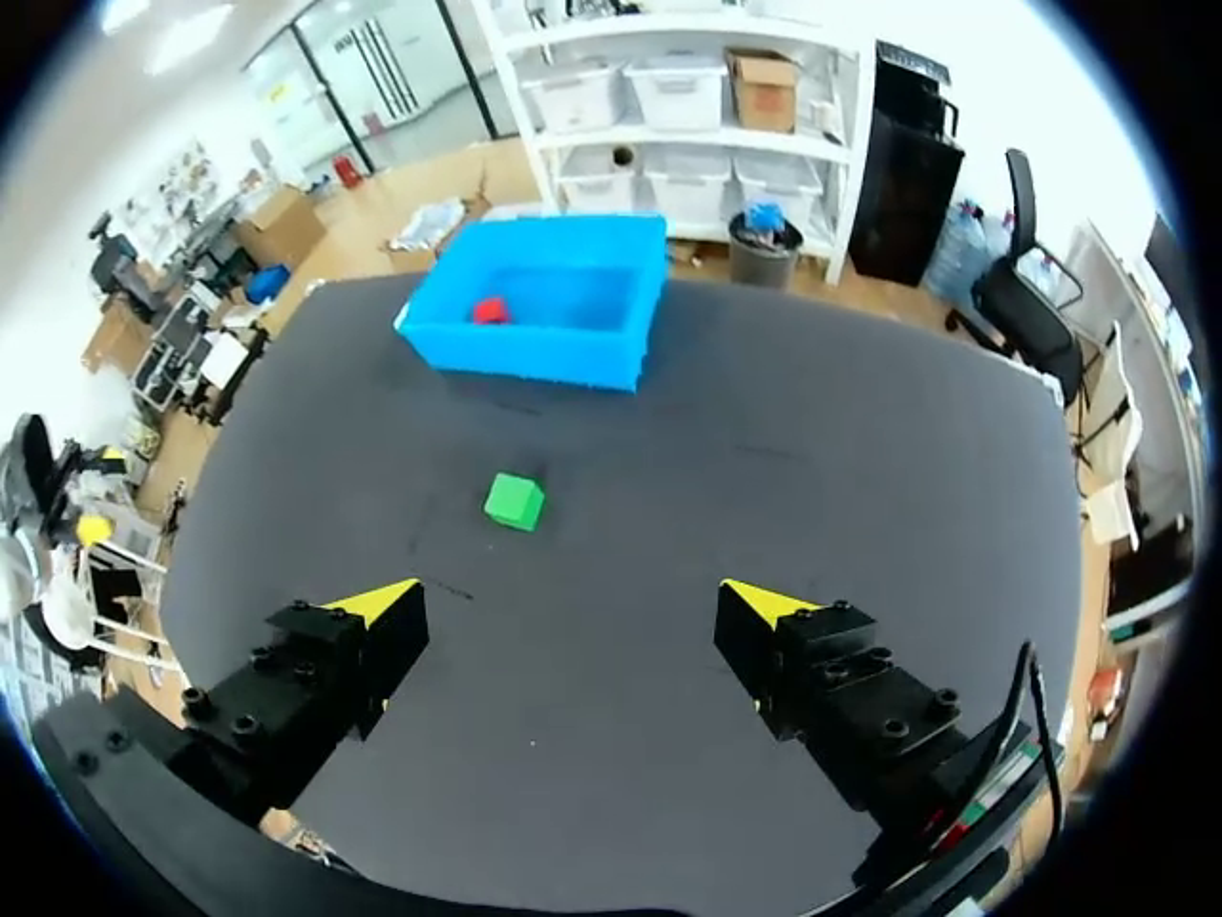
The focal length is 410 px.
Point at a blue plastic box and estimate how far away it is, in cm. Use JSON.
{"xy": [579, 281], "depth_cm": 40.2}
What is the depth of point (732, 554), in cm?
25.3
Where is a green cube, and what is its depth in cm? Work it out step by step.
Location: (516, 497)
Opposite edges: (490, 493), (541, 510)
Apparent size = √((541 − 490)² + (510 − 493)²) = 54 px
True size ≈ 3.8 cm
Distance from the camera = focal length × true size ÷ apparent size = 410 × 3.8 ÷ 54 = 28.9 cm
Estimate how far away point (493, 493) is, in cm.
27.8
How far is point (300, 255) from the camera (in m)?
2.329
